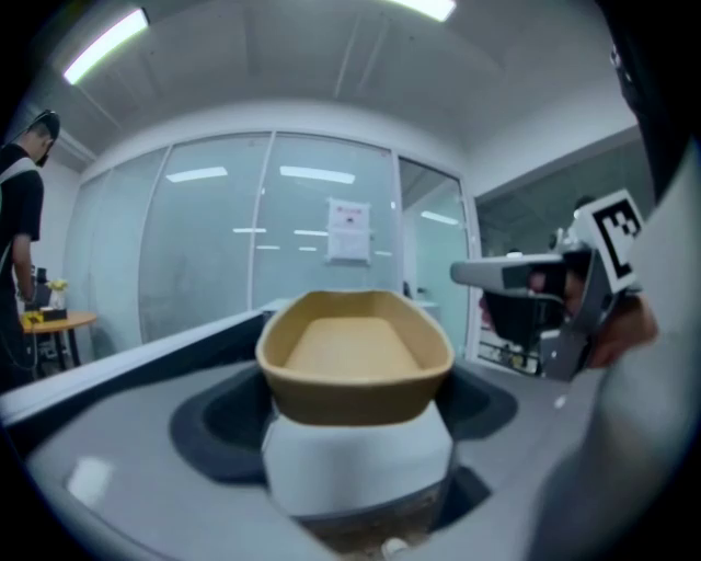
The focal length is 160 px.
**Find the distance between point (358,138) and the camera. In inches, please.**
47.5in.

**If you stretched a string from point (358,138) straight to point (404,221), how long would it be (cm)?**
86.8cm.

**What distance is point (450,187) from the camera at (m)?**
1.575m.

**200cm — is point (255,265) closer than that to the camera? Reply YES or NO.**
YES.

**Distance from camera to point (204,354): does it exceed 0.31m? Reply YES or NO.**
NO.

